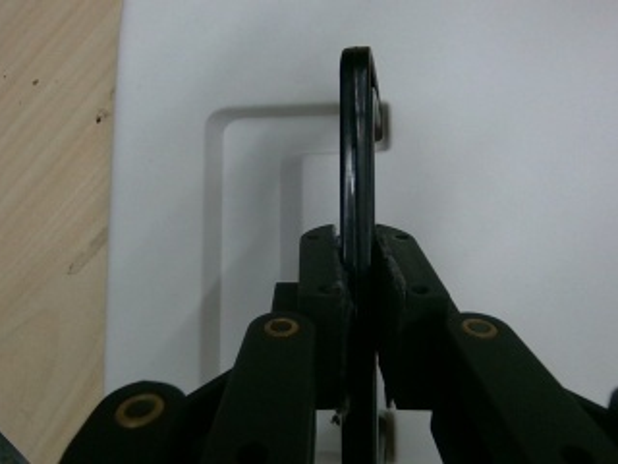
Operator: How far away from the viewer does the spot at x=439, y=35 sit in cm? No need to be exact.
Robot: ~13 centimetres
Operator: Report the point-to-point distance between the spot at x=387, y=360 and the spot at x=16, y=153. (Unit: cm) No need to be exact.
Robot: ~18 centimetres
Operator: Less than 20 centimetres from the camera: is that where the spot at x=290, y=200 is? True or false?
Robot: true
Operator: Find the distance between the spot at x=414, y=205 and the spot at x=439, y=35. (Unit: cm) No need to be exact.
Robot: ~6 centimetres
